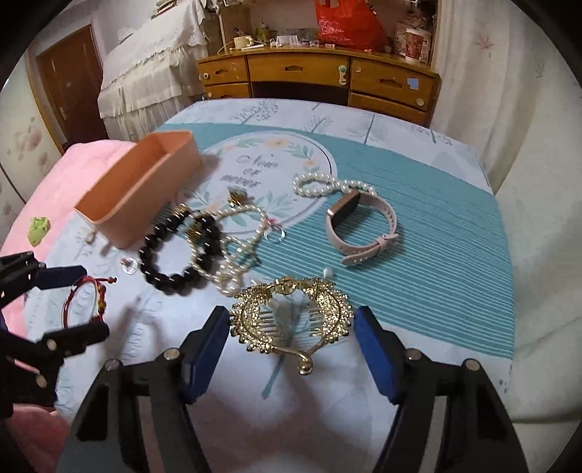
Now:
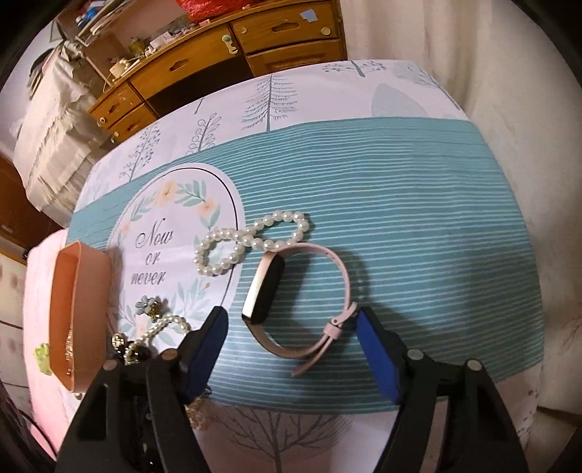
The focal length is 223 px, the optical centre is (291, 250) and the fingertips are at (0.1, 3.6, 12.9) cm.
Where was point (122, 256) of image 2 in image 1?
[219, 162]
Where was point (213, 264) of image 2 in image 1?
[305, 190]
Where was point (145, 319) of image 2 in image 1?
[222, 203]
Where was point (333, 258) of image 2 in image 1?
[389, 212]
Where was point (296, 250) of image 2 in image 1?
[368, 200]
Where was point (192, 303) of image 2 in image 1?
[276, 205]
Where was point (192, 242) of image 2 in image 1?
[292, 174]
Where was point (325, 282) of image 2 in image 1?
[377, 226]
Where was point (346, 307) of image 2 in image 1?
[390, 236]
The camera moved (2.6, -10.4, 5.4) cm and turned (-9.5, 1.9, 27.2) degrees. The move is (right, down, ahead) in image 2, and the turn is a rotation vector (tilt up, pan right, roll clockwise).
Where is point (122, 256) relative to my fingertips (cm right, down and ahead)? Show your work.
Match in image 1: (219, 162)
Lens distortion: too large to triangulate
Depth ≈ 19.2 cm
Right of the camera ≈ -18.5 cm
Down from the camera ≈ 0.6 cm
Offset = (right, down, depth) - fingertips = (-18.5, 0.6, 19.2) - (0.1, 3.6, 12.9) = (-18.6, -3.0, 6.3) cm
Would closing now pinch that exact spot? no
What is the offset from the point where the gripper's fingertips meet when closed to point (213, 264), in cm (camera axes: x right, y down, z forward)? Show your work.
Match in image 1: (305, 190)
Lens distortion: small
Corrected for the turn = (305, 190) rotated by (9.5, -1.9, -27.2) degrees = (259, 151)
Parallax in y = 151 - 264 = -113 px
Pixels from centre = 151 - 250 = -99 px
Depth = (focal length * move down - pixels from centre * move ahead) / parallax = (223 * (-10.4) - (-99) * 5.4) / (-113) = (-2319.2 - (-534.6)) / (-113) = -1784.6 / (-113) = 15.8 cm
Right of the camera ≈ -5.8 cm
Down from the camera ≈ 1.0 cm
Offset = (right, down, depth) - fingertips = (-5.8, 1.0, 15.8) - (0.1, 3.6, 12.9) = (-5.9, -2.6, 2.9) cm
Would closing now pinch that exact spot? no
